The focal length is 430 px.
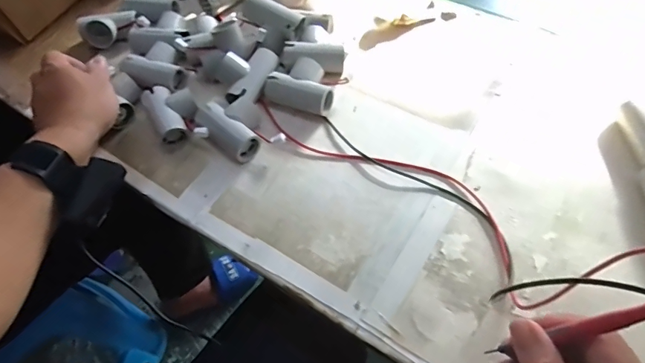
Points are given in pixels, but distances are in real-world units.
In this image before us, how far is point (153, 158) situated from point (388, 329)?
0.310m

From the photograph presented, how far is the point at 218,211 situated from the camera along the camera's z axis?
1.431 ft

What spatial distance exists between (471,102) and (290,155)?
217 mm

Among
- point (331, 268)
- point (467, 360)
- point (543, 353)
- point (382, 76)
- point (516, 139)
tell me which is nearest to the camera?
point (543, 353)

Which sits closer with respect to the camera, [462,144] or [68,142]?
[68,142]

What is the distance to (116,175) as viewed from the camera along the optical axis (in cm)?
41.9

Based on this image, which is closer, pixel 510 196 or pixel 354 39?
pixel 510 196

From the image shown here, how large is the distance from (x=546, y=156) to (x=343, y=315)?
267mm

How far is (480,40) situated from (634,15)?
26.0 cm

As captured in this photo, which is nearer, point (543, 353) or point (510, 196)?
point (543, 353)

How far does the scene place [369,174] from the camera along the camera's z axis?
44.7 centimetres

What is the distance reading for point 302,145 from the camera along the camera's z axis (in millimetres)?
470

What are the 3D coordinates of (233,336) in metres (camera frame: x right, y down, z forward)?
(-0.102, 0.178, 0.489)

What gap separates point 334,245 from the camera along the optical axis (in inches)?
15.98

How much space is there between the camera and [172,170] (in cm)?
46.9

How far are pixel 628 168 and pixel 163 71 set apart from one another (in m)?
0.508

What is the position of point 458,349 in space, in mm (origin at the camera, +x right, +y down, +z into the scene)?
(111, 137, 349)

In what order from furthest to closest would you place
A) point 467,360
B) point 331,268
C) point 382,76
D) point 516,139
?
point 382,76, point 516,139, point 331,268, point 467,360

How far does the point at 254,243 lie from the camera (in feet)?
1.372

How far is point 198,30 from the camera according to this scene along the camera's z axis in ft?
1.824

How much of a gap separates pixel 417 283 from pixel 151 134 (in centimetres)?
33.7

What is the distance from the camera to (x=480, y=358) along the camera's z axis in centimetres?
34.3

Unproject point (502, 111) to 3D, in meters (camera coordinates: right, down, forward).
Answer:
(0.202, -0.078, 0.479)
